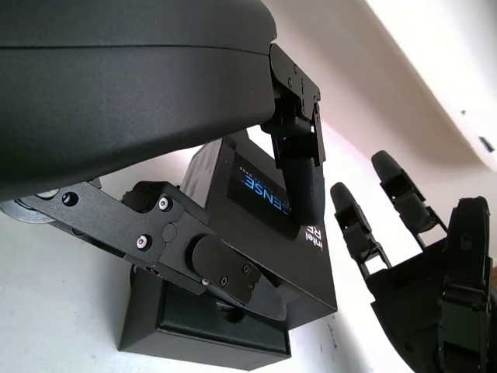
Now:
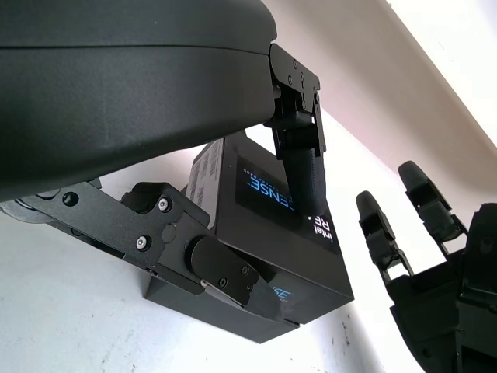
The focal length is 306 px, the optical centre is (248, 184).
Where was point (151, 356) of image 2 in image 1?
out of view
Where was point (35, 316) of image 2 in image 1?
out of view
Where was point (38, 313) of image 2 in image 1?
out of view
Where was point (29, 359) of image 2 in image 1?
out of view
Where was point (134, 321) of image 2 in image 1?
out of view
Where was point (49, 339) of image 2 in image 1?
out of view
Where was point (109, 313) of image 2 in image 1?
out of view
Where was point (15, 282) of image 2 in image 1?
out of view
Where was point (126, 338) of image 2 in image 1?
out of view
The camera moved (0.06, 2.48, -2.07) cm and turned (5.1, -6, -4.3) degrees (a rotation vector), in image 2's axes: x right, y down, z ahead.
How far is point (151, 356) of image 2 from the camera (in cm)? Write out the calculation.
In image 1: out of view, so can't triangulate
Estimated depth ≈ 12.9 cm
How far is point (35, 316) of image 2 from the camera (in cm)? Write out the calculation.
In image 1: out of view, so can't triangulate
Estimated depth ≈ 11.2 cm
